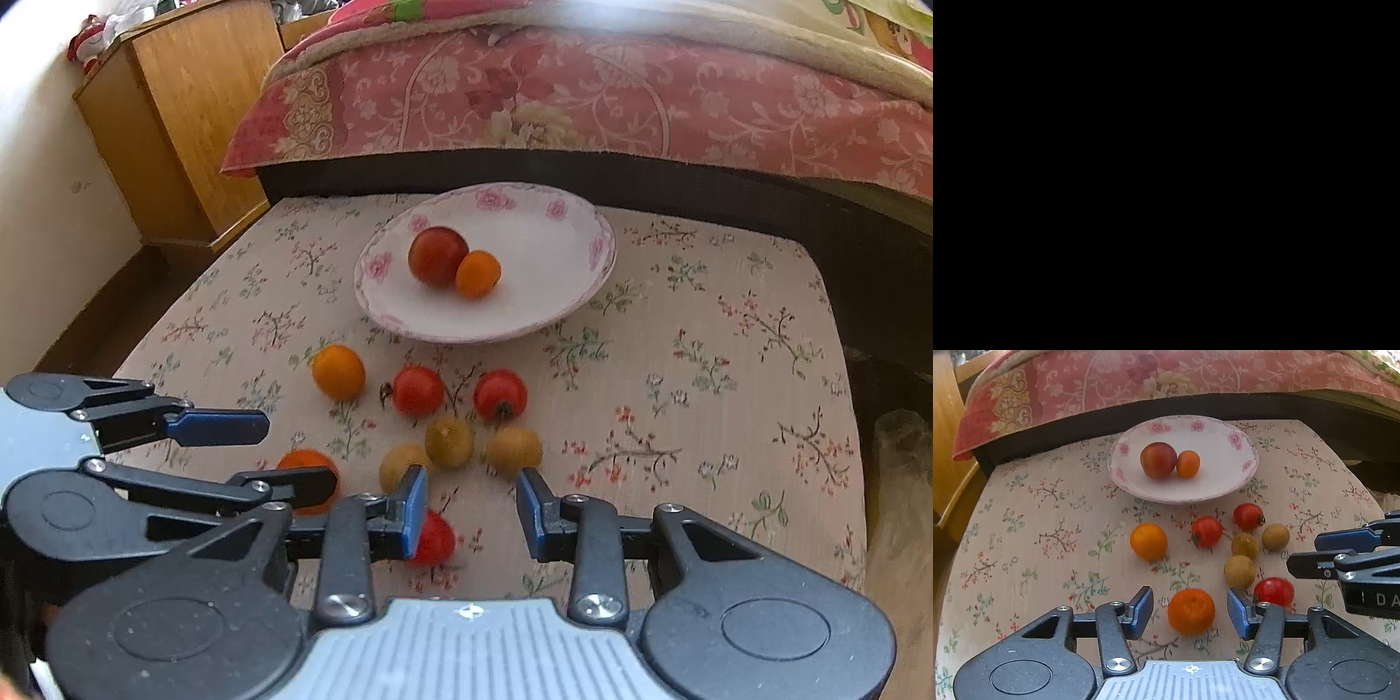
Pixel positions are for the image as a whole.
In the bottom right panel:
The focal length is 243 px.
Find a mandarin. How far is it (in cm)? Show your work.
Location: (1191, 611)
Edges: (1167, 612), (1215, 612)
Size in pixels = 1215 - 1167 = 48 px
Real size ≈ 3.5 cm
Depth = focal length · real size / size in pixels = 243 · 3.5 / 48 = 17.7 cm
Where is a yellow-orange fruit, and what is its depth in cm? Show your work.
Location: (1148, 541)
Edges: (1137, 526), (1162, 558)
Size in pixels = √((1162 - 1137)² + (558 - 526)²) = 41 px
Real size ≈ 3.6 cm
Depth = focal length · real size / size in pixels = 243 · 3.6 / 41 = 21.3 cm
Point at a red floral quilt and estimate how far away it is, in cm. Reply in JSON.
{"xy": [1127, 376], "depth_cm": 29.5}
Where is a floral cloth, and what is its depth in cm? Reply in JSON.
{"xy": [1030, 545], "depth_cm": 22.6}
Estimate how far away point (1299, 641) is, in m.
0.17
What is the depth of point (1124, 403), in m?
0.32
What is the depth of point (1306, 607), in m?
0.19
